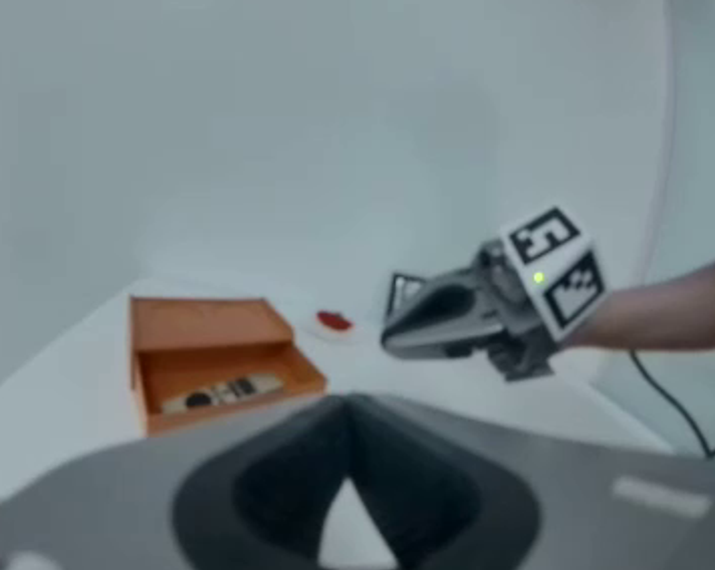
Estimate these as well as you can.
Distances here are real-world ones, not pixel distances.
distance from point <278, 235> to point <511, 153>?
The distance is about 67.9 centimetres.

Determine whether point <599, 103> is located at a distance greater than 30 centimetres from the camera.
Yes

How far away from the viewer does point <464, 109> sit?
Approximately 69.8 centimetres.

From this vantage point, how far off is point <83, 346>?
36.7 centimetres from the camera.

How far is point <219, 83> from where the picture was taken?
57.2 centimetres.

